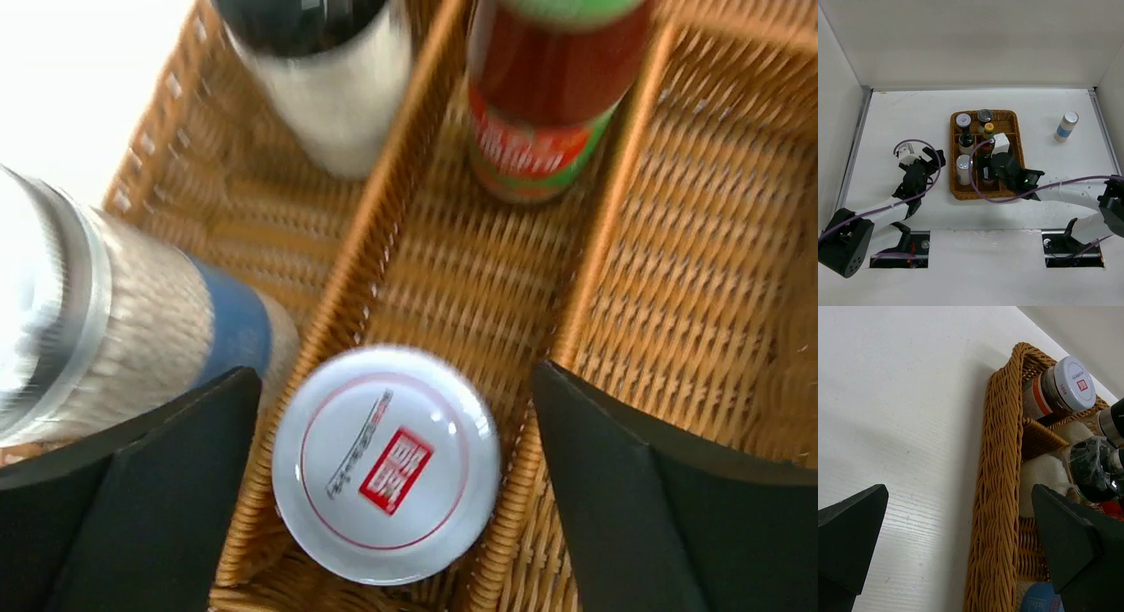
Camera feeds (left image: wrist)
The sideways correction needed to align the end effector with the blue-labelled shaker at (x=116, y=319) is 5.9 cm to the left.
The lateral move that lines the hand up with the dark bottle at (x=326, y=77) is 2.3 cm to the left.
The TCP must translate sideways to align with the red sauce bottle at (x=552, y=102), by 4.8 cm to the right.
